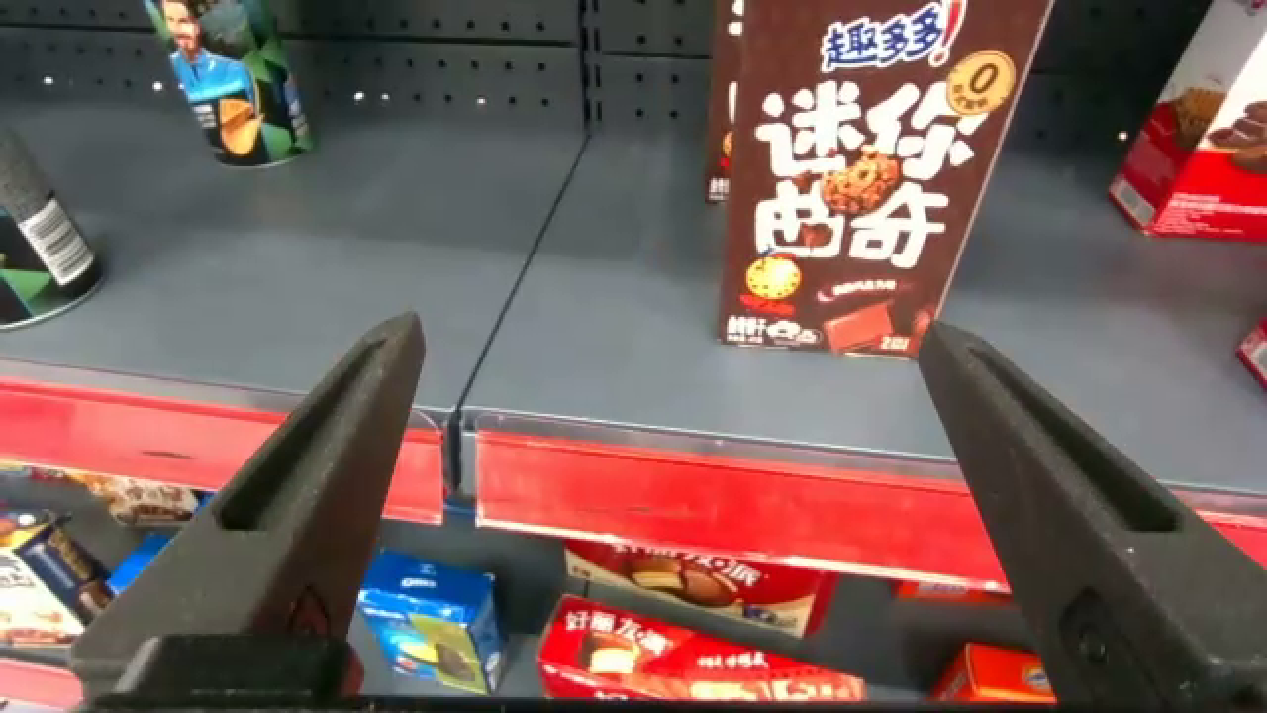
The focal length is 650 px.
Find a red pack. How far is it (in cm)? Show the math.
Location: (767, 595)
Edges: (569, 567), (826, 606)
Span in the image = √((826 - 569)² + (606 - 567)²) = 260 px
Physical span ≈ 24.2 cm
Distance from the camera = focal length · physical span / span in the image = 650 · 24.2 / 260 = 60.5 cm
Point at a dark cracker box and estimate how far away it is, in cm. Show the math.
Location: (881, 80)
Edges: (736, 159), (985, 180)
Span in the image = √((985 - 736)² + (180 - 159)²) = 250 px
Physical span ≈ 8.7 cm
Distance from the camera = focal length · physical span / span in the image = 650 · 8.7 / 250 = 22.6 cm
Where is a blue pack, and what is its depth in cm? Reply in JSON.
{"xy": [424, 603], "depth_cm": 49.7}
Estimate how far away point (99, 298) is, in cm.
32.7
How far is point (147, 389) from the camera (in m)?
0.283
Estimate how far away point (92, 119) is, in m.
0.505
